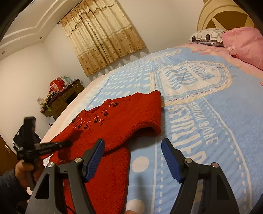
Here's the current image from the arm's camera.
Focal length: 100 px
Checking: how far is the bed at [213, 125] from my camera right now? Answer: 4.8 inches
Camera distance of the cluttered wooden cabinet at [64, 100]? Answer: 68.2 inches
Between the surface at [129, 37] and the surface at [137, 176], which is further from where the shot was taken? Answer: the surface at [129, 37]
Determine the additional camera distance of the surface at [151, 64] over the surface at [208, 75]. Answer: 13.5 inches
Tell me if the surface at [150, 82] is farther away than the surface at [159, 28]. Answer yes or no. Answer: no
